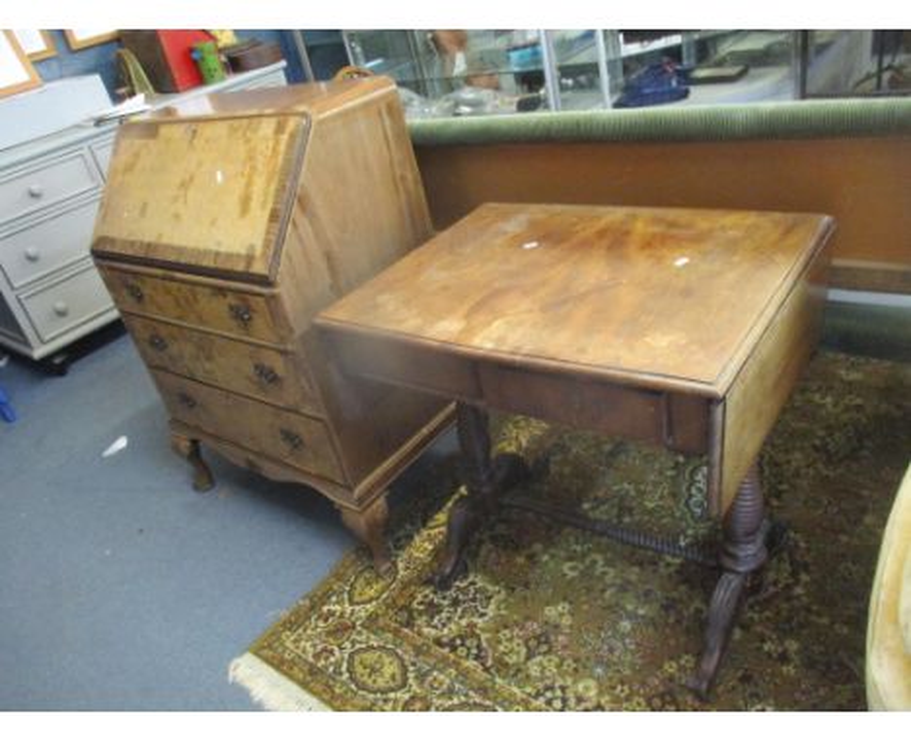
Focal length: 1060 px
The estimate for the length of the mahogany sofa table is 0.88 meters.
Comparing how far the mahogany sofa table and the bureau drawer at x=224, y=362 are from the camera, the farther is the bureau drawer.
The bureau drawer at x=224, y=362 and the mahogany sofa table at x=606, y=349 sit about 1.01 meters from each other.
The scroll shaped leg at x=732, y=576 is at a depth of 2.13 meters.
